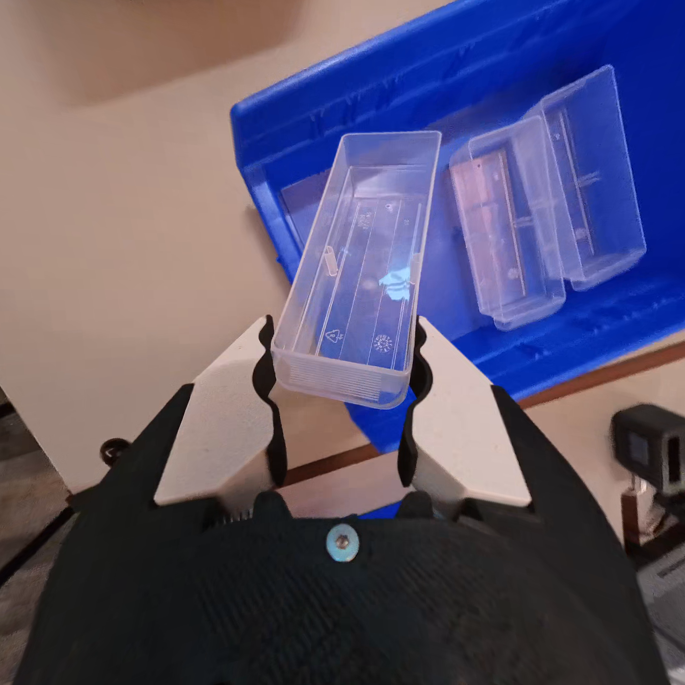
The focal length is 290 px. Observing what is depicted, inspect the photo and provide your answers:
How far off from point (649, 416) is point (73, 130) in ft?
1.924

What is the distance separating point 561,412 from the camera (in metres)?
0.320

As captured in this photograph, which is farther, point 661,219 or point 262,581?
point 661,219

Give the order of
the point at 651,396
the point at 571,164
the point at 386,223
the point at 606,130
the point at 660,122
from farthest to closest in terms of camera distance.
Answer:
the point at 651,396 > the point at 571,164 > the point at 606,130 > the point at 660,122 > the point at 386,223

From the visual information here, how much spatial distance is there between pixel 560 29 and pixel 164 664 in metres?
0.325

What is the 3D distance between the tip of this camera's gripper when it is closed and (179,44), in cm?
24.7

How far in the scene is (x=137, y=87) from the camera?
21.8 centimetres

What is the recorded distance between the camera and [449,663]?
0.038 meters

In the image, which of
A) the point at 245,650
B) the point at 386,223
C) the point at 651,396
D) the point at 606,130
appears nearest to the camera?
the point at 245,650

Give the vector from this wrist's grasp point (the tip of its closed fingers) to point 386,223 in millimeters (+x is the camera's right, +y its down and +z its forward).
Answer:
(26, -56, 17)

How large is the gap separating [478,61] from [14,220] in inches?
14.28

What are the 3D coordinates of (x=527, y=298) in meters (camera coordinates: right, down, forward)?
(0.171, -0.040, 0.266)

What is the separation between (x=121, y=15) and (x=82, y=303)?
216 millimetres

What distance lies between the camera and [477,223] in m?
0.258

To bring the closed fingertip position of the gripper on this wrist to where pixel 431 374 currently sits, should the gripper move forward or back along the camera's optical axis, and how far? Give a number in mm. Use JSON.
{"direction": "back", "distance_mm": 59}

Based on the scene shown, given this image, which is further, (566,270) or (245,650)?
(566,270)

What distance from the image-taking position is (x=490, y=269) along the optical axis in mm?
268

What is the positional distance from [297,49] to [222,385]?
27.2 centimetres

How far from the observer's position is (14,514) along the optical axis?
3.581 feet

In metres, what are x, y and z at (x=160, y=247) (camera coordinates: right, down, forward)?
(-0.155, -0.081, 0.245)

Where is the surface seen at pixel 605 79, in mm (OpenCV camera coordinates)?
(194, -193, 211)

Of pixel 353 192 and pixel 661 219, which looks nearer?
pixel 353 192

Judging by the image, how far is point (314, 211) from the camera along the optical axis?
0.802 feet

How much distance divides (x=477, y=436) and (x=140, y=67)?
1.075ft

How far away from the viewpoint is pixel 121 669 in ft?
0.122

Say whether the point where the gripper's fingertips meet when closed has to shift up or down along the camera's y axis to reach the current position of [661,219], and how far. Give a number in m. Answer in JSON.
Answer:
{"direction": "up", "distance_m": 0.081}

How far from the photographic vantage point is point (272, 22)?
21.5 centimetres
